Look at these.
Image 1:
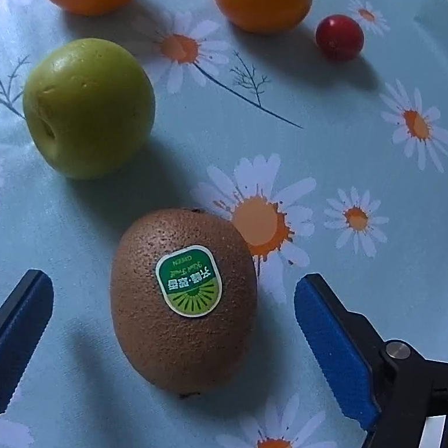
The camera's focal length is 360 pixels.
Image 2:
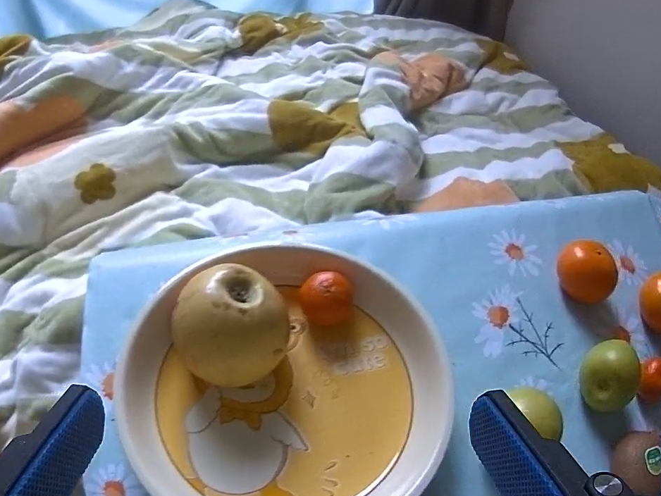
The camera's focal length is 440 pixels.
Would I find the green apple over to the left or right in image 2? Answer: right
